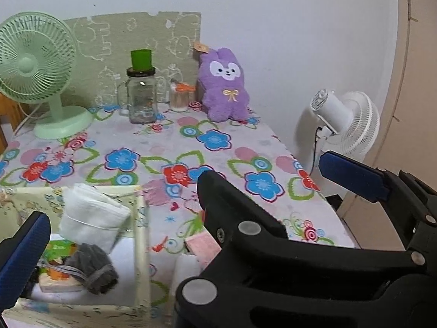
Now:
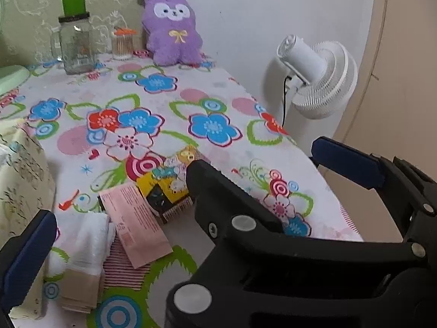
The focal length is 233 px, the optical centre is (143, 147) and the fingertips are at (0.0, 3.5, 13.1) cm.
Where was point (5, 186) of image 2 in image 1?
[145, 243]
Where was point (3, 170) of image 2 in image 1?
[141, 231]
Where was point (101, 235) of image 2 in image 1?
[193, 271]
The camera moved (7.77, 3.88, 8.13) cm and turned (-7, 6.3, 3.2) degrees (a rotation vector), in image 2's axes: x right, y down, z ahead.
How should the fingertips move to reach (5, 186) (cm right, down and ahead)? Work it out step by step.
Match in image 1: (145, 243)
Lens distortion: too large to triangulate
Estimated depth ≈ 13.7 cm
Right of the camera ≈ -9.4 cm
Down from the camera ≈ 2.7 cm
From the fingertips = (right, down, depth) - fingertips = (-9.4, 2.7, 13.7) - (0.0, 3.5, 13.1) = (-9.4, -0.8, 0.6) cm
If I closed now, would that point be between the fingertips? no
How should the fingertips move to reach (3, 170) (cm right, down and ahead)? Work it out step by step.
Match in image 1: (141, 231)
Lens distortion: too large to triangulate
Estimated depth ≈ 14.4 cm
Right of the camera ≈ -9.9 cm
Down from the camera ≈ 1.6 cm
From the fingertips = (right, down, depth) - fingertips = (-9.9, 1.6, 14.4) - (0.0, 3.5, 13.1) = (-9.9, -1.9, 1.3) cm
If I closed now, would that point be between the fingertips? no
